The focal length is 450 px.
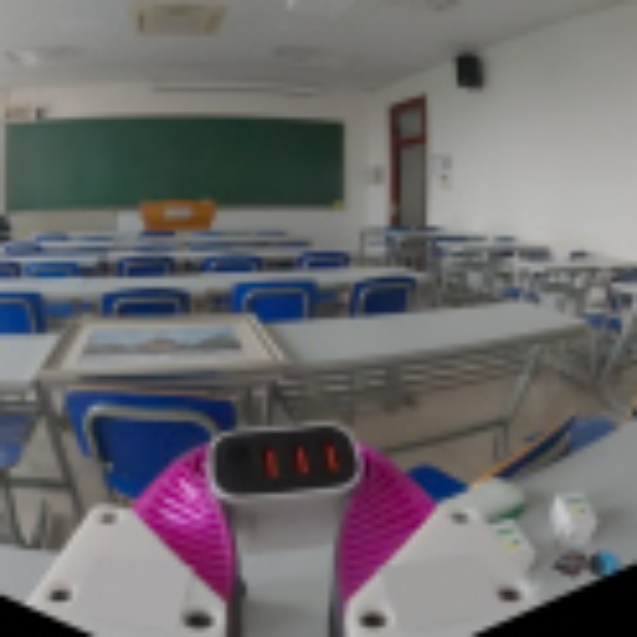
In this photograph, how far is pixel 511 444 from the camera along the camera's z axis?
6.763 feet

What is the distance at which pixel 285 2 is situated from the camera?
339.3 cm

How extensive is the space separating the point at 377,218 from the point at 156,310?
6061 mm

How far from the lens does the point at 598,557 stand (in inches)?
16.88

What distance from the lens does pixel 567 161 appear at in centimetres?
360.3

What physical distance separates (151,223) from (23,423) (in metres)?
4.327

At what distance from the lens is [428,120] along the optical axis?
18.618 ft

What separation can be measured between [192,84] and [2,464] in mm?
6569

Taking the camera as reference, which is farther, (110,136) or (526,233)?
(110,136)

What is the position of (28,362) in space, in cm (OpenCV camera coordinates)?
(-75.2, 13.6, 99.9)

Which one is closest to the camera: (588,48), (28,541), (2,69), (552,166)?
(28,541)

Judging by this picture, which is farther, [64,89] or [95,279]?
[64,89]

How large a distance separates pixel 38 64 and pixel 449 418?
608.6 cm

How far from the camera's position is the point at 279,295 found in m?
1.993

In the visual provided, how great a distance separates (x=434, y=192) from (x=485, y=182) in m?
1.090

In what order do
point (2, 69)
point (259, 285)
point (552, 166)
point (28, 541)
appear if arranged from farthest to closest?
1. point (2, 69)
2. point (552, 166)
3. point (259, 285)
4. point (28, 541)

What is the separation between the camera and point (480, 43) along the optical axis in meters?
4.188

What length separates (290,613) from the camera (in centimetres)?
40.7

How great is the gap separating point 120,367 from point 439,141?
5.544m

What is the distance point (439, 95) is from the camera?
5342 millimetres

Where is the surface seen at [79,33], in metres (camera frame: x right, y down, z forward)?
(-2.542, -3.008, 3.593)

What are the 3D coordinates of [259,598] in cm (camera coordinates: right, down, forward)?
(-5.8, 31.6, 42.7)

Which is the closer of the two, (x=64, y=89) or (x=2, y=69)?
(x=2, y=69)
